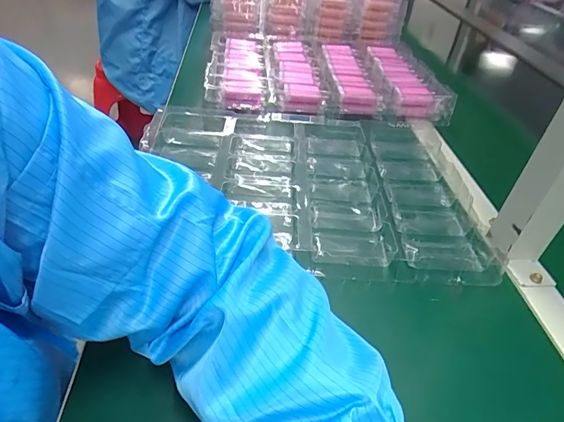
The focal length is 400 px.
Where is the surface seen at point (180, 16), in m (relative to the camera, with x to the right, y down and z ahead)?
(-0.339, -0.650, 1.330)

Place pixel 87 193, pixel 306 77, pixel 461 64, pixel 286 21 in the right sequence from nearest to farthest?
1. pixel 87 193
2. pixel 306 77
3. pixel 286 21
4. pixel 461 64

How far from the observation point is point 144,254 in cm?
23.6

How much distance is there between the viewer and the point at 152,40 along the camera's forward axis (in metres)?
1.38

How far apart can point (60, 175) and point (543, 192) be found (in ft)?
1.28

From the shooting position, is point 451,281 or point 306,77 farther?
point 306,77

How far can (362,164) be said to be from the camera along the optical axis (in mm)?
554

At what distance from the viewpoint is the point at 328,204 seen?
47.5 cm

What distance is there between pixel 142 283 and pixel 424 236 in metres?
0.32

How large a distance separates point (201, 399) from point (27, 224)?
0.455ft

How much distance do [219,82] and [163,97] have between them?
0.85 m

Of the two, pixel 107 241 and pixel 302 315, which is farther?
pixel 302 315

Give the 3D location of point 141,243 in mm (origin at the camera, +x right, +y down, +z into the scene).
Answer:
(-81, 19, 231)

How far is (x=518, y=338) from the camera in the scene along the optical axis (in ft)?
1.16

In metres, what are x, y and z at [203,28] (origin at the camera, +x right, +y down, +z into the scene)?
(-0.194, -0.452, 0.984)

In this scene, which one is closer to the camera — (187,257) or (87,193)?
(87,193)

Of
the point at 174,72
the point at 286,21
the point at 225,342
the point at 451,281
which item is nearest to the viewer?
the point at 225,342

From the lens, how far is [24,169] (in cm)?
19.5

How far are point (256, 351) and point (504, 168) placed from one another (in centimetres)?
99.9

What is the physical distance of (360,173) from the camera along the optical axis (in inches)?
21.16

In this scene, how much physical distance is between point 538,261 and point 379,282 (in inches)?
7.30

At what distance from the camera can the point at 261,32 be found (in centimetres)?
87.3

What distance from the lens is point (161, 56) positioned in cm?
140.5
